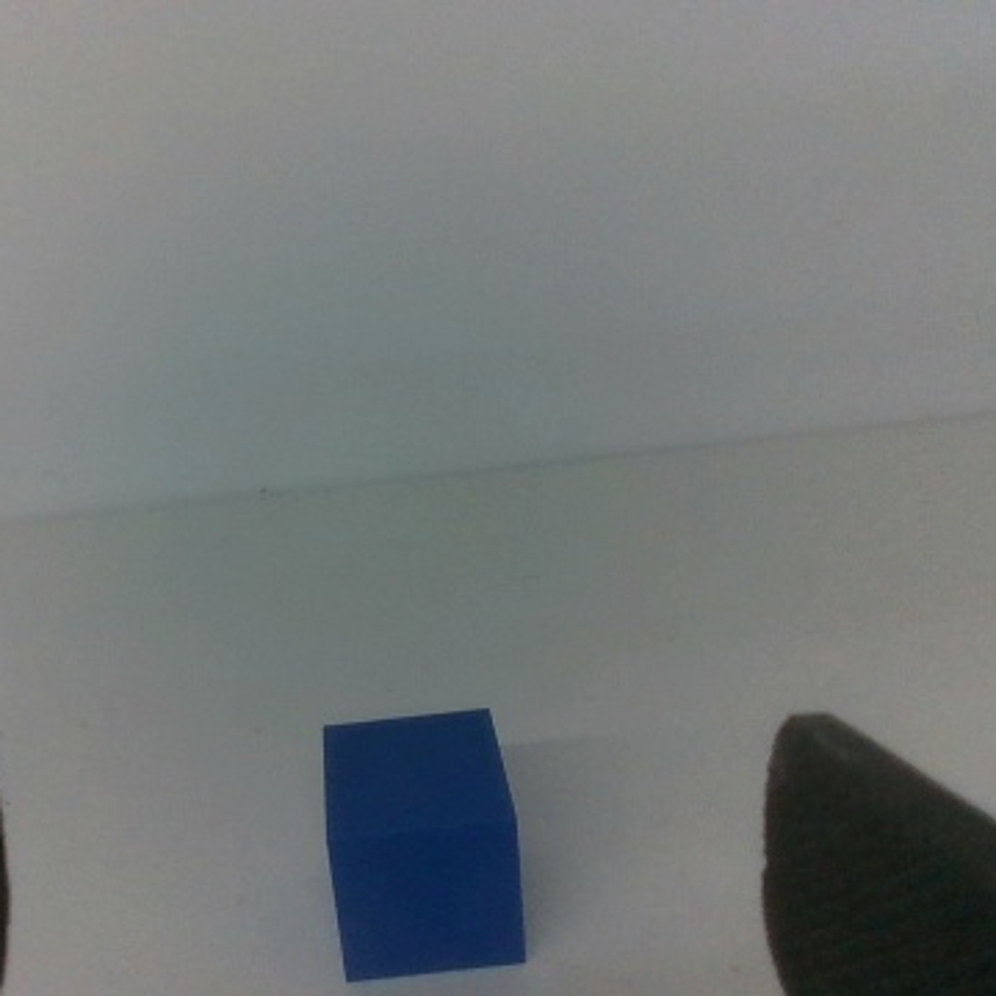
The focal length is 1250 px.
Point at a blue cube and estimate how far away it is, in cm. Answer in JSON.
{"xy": [419, 806], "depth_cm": 32.5}
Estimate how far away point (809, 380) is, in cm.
63.6
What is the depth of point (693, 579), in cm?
52.4
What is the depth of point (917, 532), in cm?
53.9
